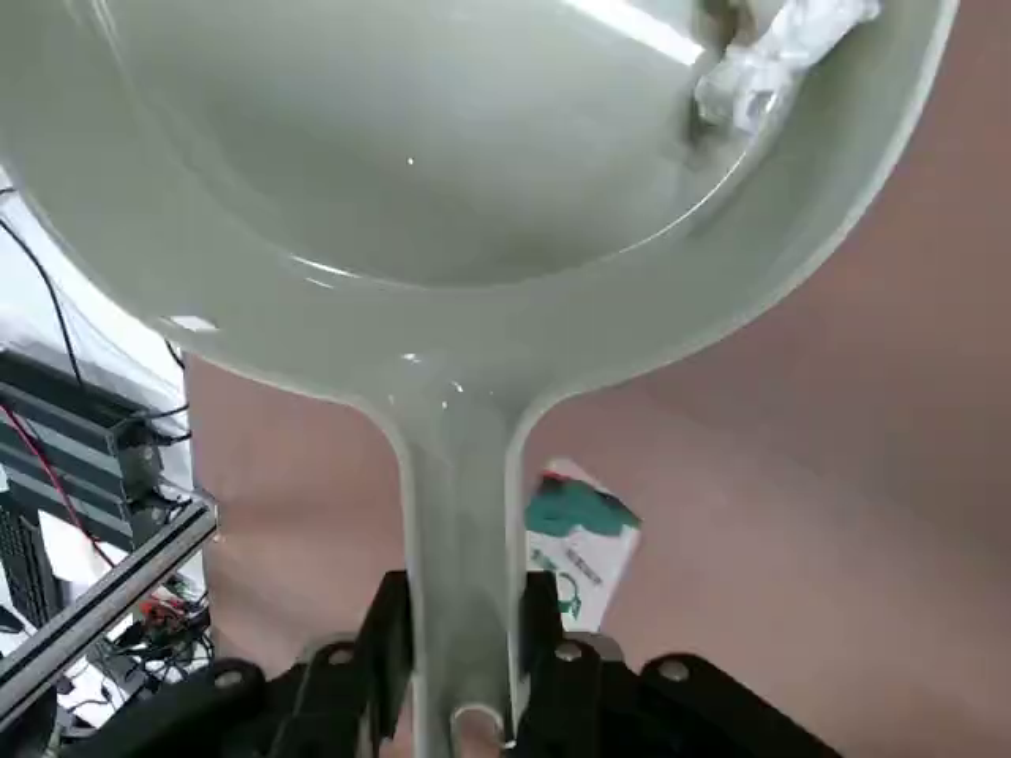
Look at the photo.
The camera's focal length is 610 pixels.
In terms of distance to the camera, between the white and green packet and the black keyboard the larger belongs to the black keyboard.
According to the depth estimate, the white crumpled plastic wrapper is 16.3 centimeters from the camera.
